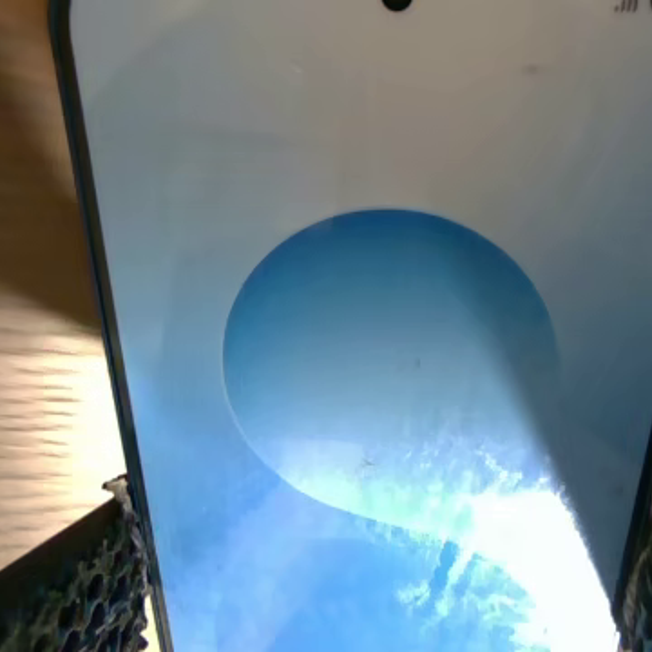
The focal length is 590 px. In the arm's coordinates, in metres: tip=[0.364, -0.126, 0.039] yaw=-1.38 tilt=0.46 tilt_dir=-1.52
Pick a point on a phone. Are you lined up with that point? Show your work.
Phone: pixel (401, 182)
Going straight down, the gripper lands at: (389, 534)
Offset right in the image ≈ 0.003 m
Offset up in the image ≈ 0.057 m
Image right, in the arm's axes = (cos(yaw), sin(yaw)) = (cos(-1.38), sin(-1.38)) = (0.190, -0.982)
Image up, in the arm's axes = (-sin(yaw), cos(yaw)) = (0.982, 0.190)
Move = offset right × image right + offset up × image up = 0.003 × (0.190, -0.982) + 0.057 × (0.982, 0.190) = (0.057, 0.008) m
New position = tip + move = (0.364, -0.126) + (0.057, 0.008) = (0.421, -0.118) m
Distance to move = √(0.057² + 0.008²) = 0.058 m
Lined up (within 0.02 m)? 0.058 ≥ 0.02, so no
